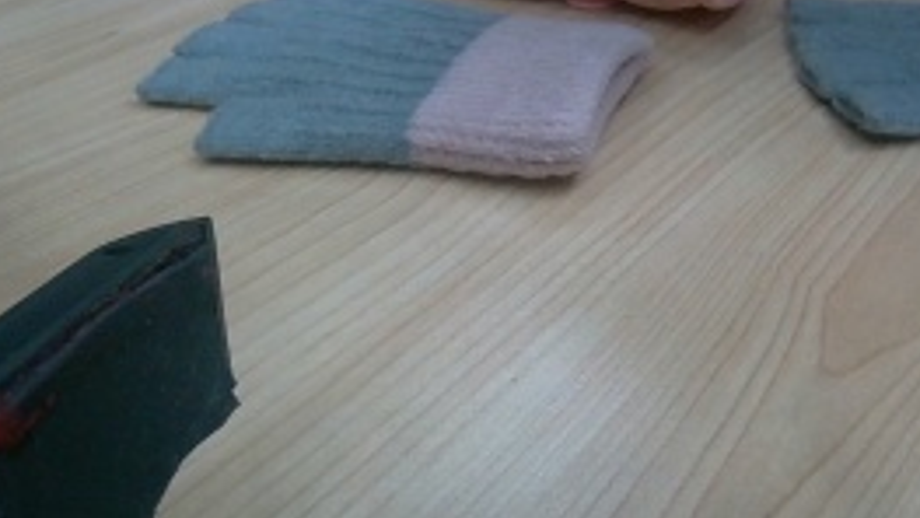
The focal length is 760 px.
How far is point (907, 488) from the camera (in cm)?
13.9
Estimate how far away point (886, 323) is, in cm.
17.0
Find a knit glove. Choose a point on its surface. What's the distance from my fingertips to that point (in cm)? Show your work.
Where the fingertips would meet: at (589, 275), depth ≈ 11.4 cm
Knit glove: at (341, 75), depth ≈ 24.4 cm
Forward = object depth − fingertip depth = 24.4 − 11.4 = 13.0 cm
Right of the fingertips ≈ -6.9 cm
Down from the fingertips ≈ -5.6 cm
Straight-line distance = √(forward² + right² + down²) = √(13.0² + (-6.9)² + (-5.6)²) = 15.7 cm
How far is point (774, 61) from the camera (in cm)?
26.7
